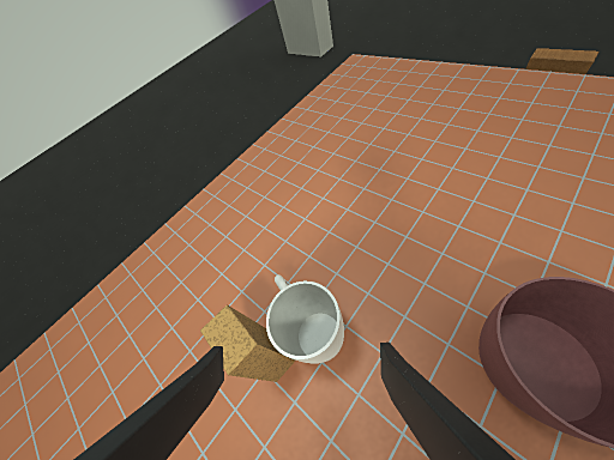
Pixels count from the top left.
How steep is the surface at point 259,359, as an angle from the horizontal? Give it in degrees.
90
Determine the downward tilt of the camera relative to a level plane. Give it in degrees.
54
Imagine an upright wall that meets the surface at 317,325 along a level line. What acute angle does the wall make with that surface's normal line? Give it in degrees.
0
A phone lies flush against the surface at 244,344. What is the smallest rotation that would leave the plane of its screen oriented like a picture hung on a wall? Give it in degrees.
90
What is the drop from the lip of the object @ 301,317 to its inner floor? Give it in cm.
9.3
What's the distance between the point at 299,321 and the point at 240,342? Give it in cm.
12.2
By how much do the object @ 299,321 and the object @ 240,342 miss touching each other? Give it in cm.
0.5
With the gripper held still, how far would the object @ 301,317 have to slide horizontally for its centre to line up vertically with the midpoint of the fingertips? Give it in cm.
5.7
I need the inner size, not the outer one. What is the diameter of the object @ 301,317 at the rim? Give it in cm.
7.0
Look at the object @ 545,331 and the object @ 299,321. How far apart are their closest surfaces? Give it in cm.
13.2
